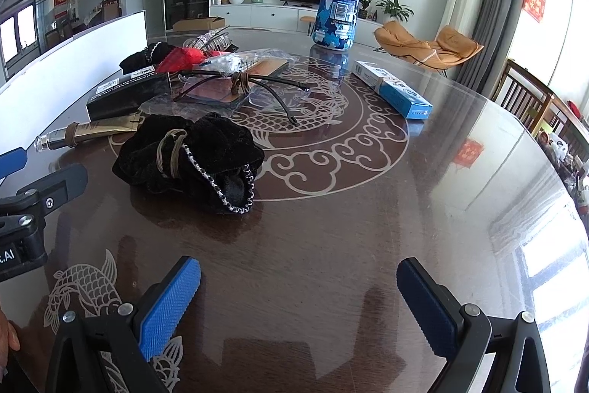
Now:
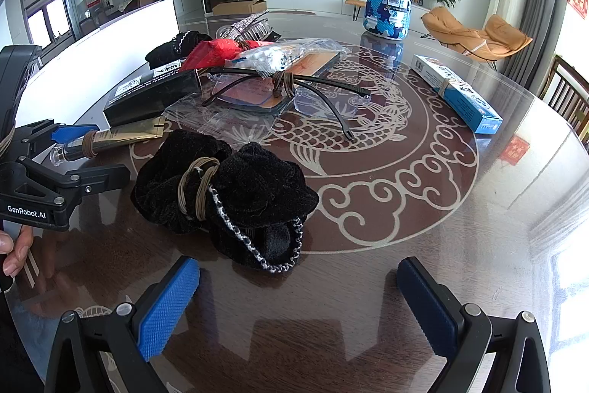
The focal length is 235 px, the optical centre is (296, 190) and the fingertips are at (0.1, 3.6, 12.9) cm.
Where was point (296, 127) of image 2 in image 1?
[249, 117]
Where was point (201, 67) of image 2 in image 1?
[173, 70]
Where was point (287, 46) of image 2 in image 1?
[244, 54]
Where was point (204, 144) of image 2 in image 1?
[175, 121]
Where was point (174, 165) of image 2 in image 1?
[154, 135]
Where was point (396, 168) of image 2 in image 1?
[332, 142]
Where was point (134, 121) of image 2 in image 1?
[112, 116]
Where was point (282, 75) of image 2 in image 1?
[239, 75]
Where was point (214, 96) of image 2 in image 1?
[182, 94]
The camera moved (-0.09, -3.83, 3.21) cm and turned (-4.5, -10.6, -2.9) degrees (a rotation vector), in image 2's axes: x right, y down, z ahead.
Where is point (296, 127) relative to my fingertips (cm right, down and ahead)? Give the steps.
Match in image 1: (249, 117)
Lens distortion: too large to triangulate
Depth by eye: about 17.8 cm
Right of the camera: about -0.1 cm
Down from the camera: about -4.9 cm
Offset = (right, down, depth) - fingertips = (-0.1, -4.9, 17.8) - (0.1, 3.6, 12.9) = (-0.2, -8.5, 4.9) cm
Between the fingers? no
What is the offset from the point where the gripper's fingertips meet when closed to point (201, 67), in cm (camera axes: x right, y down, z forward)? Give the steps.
Match in image 1: (173, 70)
Lens distortion: too large to triangulate
Depth by eye: about 17.9 cm
Right of the camera: about -8.6 cm
Down from the camera: about -11.2 cm
Offset = (right, down, depth) - fingertips = (-8.6, -11.2, 17.9) - (0.1, 3.6, 12.9) = (-8.7, -14.8, 5.0) cm
Between the fingers? no
